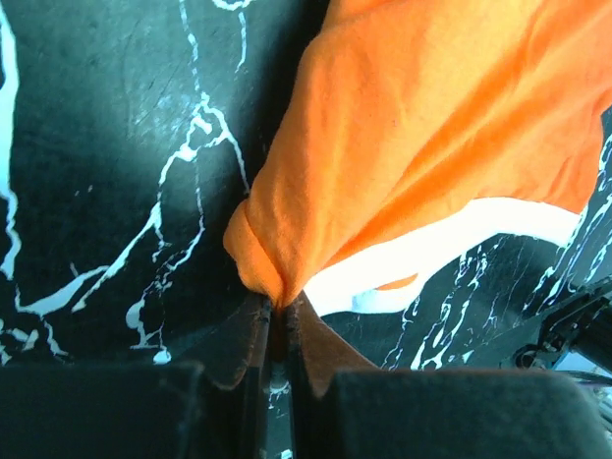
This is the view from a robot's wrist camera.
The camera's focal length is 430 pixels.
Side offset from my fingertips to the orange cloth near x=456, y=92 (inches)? Maybe 2 inches right.
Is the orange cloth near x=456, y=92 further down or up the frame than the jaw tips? The orange cloth near x=456, y=92 is further up in the frame.
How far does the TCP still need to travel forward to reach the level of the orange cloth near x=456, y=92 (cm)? Roughly 3 centimetres ahead of the tips.
